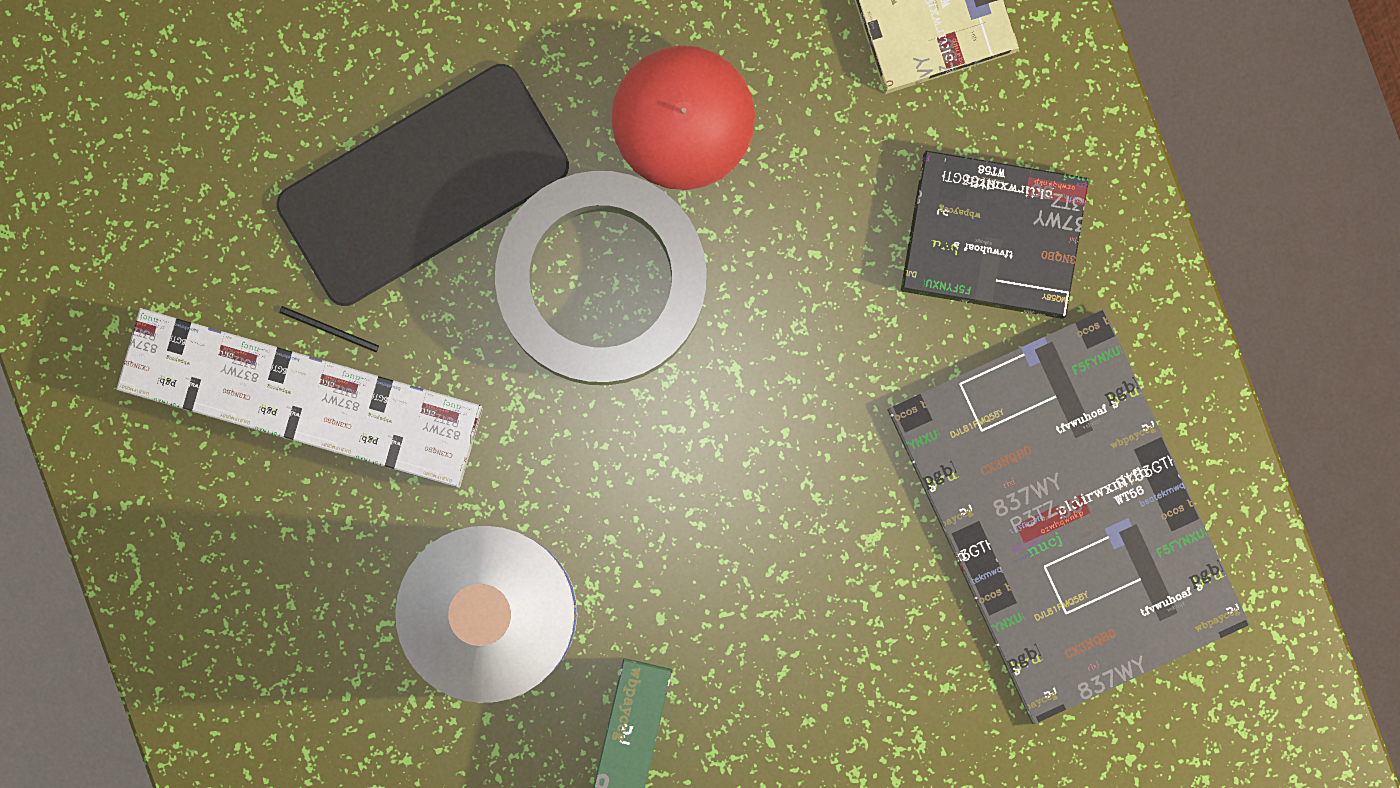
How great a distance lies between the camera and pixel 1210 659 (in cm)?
295.4

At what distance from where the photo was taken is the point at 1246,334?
3.641m

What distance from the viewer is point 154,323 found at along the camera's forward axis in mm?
2915

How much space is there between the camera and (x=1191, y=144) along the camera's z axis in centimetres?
364.5

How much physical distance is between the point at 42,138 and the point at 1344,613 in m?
1.074

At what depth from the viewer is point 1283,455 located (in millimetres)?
3638

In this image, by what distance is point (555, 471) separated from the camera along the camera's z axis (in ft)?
9.690

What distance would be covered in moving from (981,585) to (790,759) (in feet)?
0.458

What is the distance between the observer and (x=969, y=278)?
9.620 ft

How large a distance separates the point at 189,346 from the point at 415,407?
4.91 inches

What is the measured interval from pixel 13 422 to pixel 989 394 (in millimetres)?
919

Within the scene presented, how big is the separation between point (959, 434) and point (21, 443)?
905 millimetres

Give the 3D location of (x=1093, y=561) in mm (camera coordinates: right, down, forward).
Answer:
(212, 90, 2940)

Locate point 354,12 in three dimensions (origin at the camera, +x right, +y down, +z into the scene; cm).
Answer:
(-18.7, -20.7, 296.1)

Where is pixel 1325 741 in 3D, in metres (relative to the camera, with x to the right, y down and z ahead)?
(0.338, 0.188, 2.953)

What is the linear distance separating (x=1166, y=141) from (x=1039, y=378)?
73.1 centimetres

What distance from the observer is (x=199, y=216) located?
9.699 ft

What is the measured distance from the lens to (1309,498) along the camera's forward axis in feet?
11.932
